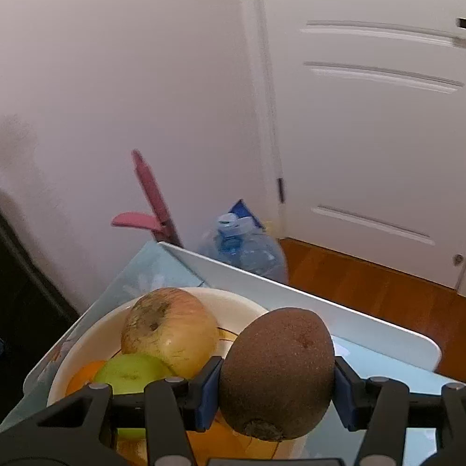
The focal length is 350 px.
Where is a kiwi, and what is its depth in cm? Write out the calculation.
Location: (278, 368)
Opposite edges: (221, 371), (333, 376)
Apparent size = √((333 - 221)² + (376 - 371)²) = 112 px
Physical size ≈ 4.1 cm
Distance from the camera = focal length × physical size / apparent size = 350 × 4.1 / 112 = 12.8 cm
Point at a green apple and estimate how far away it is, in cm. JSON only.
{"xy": [127, 374], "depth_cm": 17.4}
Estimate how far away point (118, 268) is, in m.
0.855
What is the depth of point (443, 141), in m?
0.878
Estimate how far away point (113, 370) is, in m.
0.176
